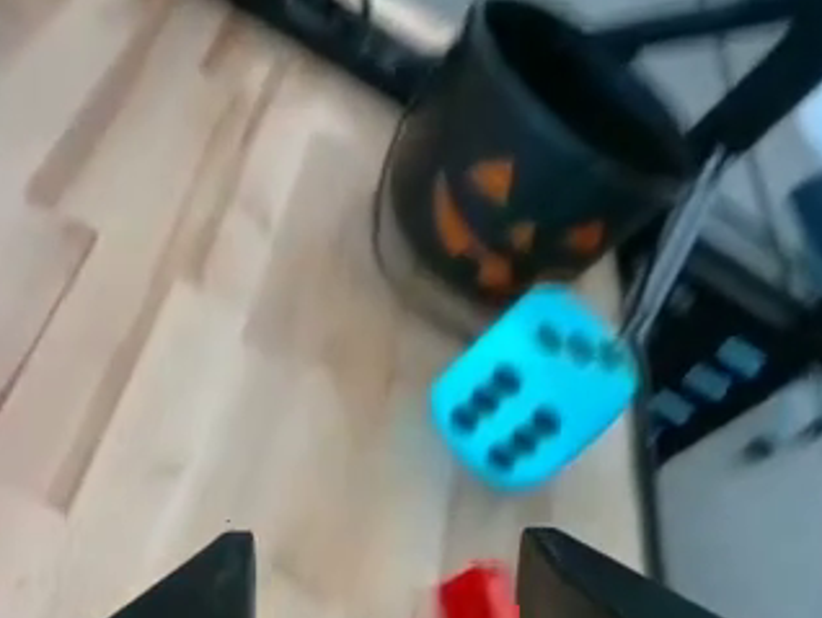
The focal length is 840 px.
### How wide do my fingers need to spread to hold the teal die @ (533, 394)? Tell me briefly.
I'd say 7.5 centimeters.

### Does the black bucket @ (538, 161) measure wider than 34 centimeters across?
no

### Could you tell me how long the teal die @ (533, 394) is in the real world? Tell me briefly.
Estimated 11.0 centimeters.

